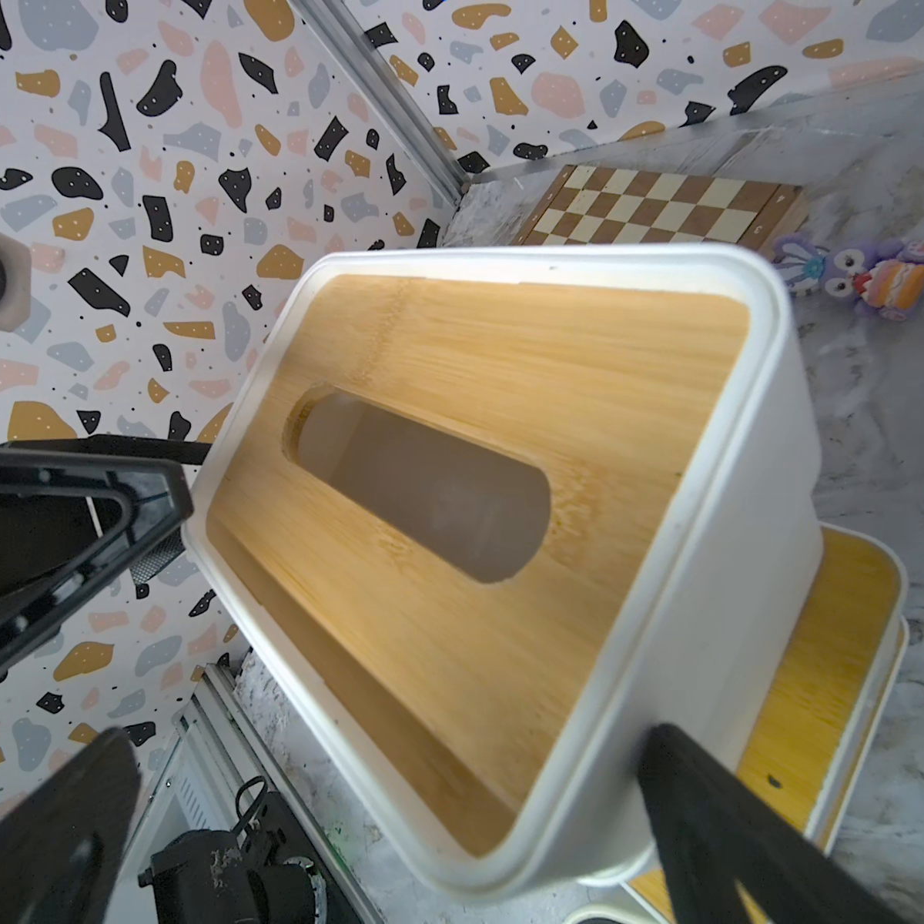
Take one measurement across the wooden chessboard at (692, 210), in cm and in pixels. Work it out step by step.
True size ≈ 23.7 cm
Edges: (537, 204), (805, 215)
Size in the image = √((805 − 537)² + (215 − 204)²) = 268 px
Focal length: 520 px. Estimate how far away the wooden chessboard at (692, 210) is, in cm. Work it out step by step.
Depth = focal length × true size / size in the image = 520 × 23.7 / 268 = 46.0 cm
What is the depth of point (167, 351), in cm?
59.2
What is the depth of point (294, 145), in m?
0.625
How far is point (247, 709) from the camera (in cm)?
60.9
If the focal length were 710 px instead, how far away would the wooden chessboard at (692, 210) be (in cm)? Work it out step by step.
Depth = focal length × true size / size in the image = 710 × 23.7 / 268 = 62.8 cm
